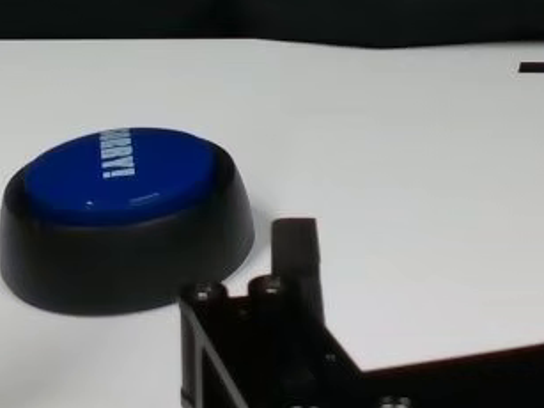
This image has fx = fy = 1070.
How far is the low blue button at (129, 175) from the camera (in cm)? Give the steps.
True size ≈ 6.2 cm
Endpoints: (25, 185), (213, 168)
Size in the image = √((213 - 25)² + (185 - 168)²) = 189 px
Depth = focal length · true size / size in the image = 1070 · 6.2 / 189 = 35.1 cm
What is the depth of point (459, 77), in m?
0.52
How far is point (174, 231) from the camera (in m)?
0.33
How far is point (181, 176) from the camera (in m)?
0.35
